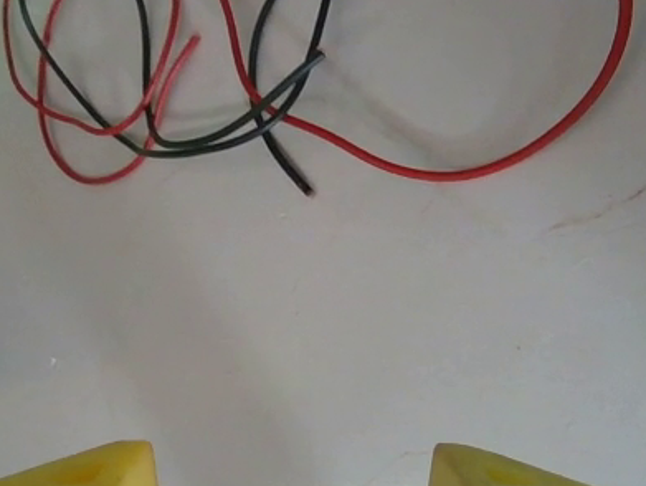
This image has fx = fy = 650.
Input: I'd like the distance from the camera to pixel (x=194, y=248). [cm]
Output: 27.4 centimetres
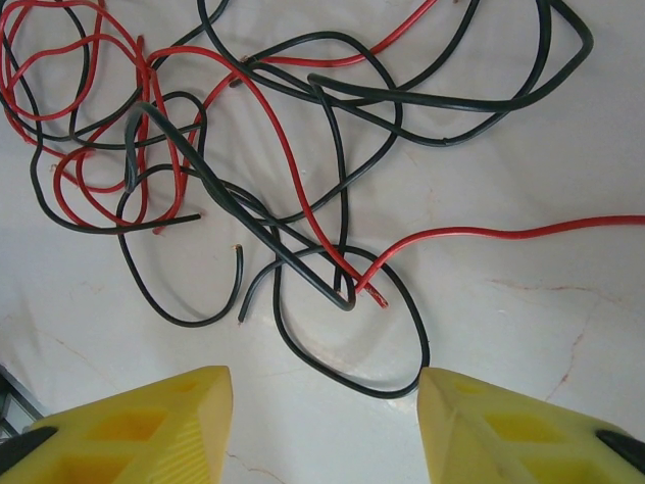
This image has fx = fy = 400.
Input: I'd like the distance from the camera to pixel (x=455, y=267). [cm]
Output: 16.8 centimetres
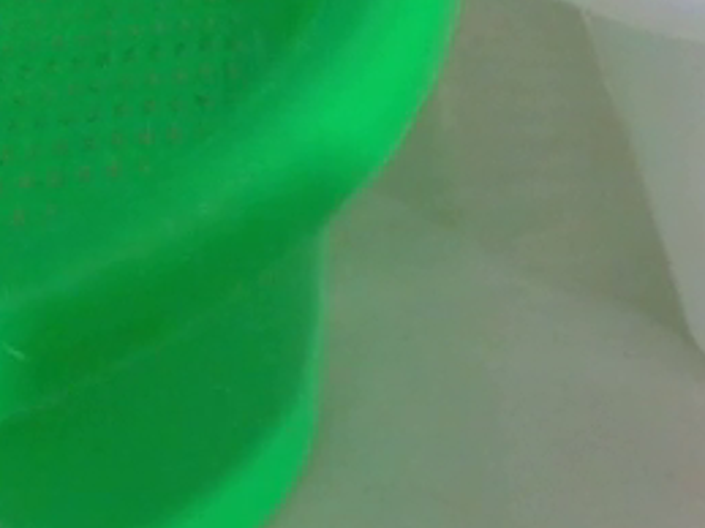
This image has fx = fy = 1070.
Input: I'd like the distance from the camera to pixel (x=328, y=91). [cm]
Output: 10.4 centimetres
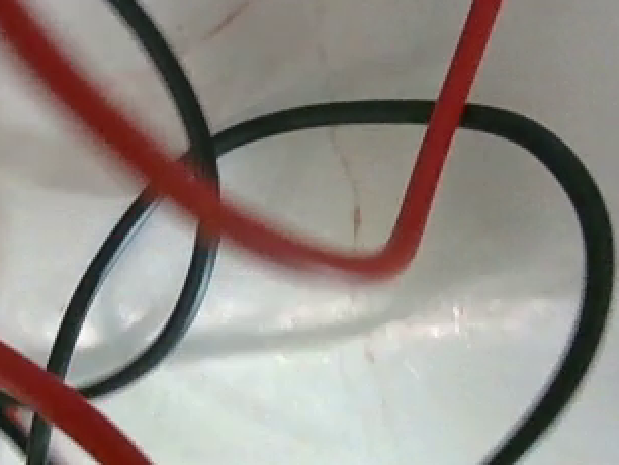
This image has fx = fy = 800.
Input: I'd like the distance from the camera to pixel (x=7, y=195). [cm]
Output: 12.3 centimetres
